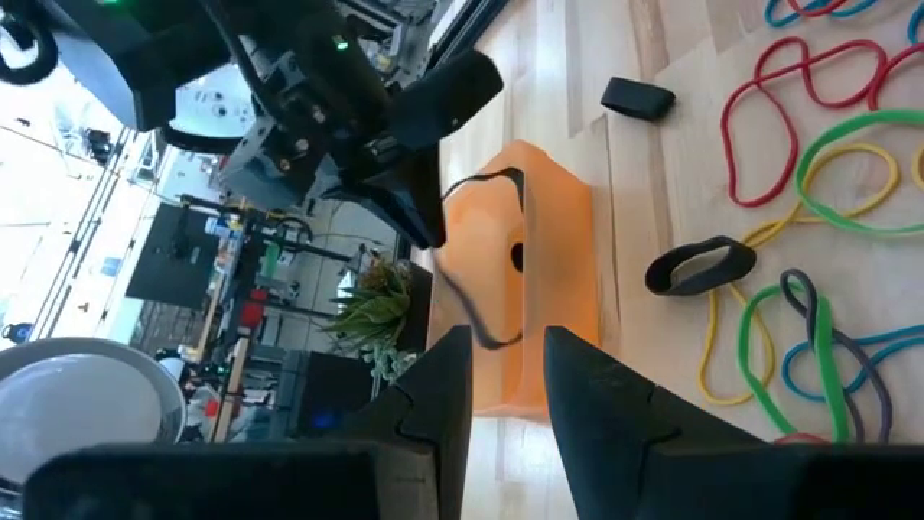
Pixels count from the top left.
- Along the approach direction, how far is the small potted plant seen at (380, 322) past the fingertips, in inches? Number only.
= 11.4
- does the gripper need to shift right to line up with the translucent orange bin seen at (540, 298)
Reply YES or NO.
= YES.
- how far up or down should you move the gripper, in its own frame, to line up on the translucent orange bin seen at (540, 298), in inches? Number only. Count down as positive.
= 2.4
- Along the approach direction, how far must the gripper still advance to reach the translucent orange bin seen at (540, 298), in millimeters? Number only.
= 162
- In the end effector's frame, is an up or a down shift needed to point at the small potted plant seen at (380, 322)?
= down
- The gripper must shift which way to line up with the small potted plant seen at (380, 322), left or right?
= left
